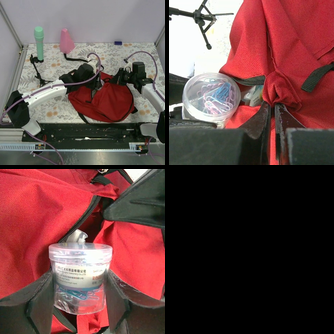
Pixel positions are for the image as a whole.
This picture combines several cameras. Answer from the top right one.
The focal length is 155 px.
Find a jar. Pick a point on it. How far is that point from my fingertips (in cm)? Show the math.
Where the fingertips would meet: at (273, 100), depth ≈ 14.9 cm
Jar: at (210, 95), depth ≈ 16.4 cm
Forward = object depth - fingertip depth = 16.4 - 14.9 = 1.5 cm
Right of the fingertips ≈ -6.7 cm
Down from the fingertips ≈ -0.3 cm
Straight-line distance = √(forward² + right² + down²) = √(1.5² + (-6.7)² + (-0.3)²) = 6.9 cm
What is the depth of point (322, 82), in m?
0.148
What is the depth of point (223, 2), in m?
0.489
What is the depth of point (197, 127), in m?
0.158
